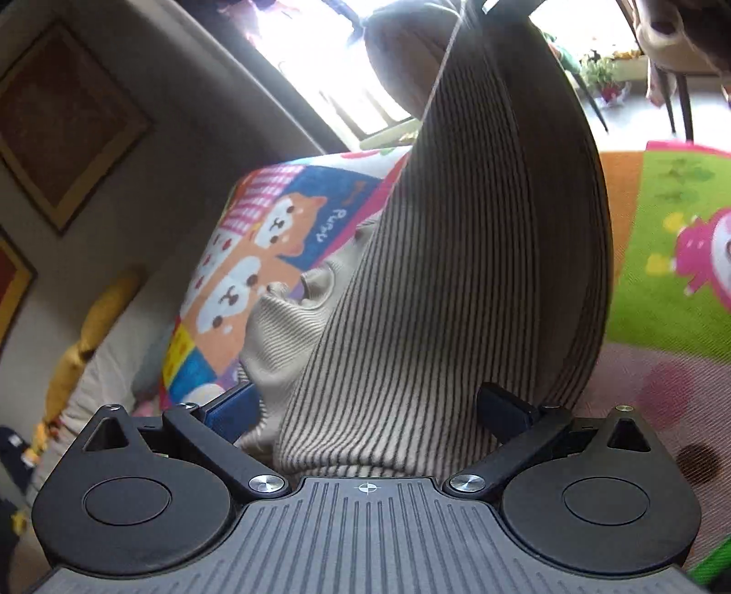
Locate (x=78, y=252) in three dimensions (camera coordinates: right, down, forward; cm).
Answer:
(-127.2, -23.0, 110.9)

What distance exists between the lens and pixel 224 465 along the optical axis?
0.067 metres

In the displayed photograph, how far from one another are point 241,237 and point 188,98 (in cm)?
69.0

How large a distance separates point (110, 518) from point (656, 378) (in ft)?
0.643

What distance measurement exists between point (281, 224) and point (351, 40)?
264.6cm

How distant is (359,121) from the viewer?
326.6 centimetres

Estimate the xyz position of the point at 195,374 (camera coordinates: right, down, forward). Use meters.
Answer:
(-0.252, 0.104, 0.458)

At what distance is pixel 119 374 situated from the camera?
1.084 meters

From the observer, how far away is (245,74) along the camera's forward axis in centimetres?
67.3

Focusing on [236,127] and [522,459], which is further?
[236,127]

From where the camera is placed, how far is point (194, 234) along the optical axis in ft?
4.090

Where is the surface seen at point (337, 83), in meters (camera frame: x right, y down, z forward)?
(-0.284, -2.194, 2.888)

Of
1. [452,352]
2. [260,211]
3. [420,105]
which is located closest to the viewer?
[452,352]

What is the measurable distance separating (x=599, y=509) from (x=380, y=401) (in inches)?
3.91

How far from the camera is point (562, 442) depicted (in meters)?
0.081

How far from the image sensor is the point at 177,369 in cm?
49.1

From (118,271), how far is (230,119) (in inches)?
35.34

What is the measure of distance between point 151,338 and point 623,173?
1.401 meters

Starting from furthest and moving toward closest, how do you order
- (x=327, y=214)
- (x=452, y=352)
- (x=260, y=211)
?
(x=260, y=211) → (x=327, y=214) → (x=452, y=352)

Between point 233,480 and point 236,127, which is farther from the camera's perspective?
point 236,127

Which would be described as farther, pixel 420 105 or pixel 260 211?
pixel 420 105

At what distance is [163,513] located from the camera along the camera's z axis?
47mm

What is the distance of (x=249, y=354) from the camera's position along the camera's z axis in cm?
31.2
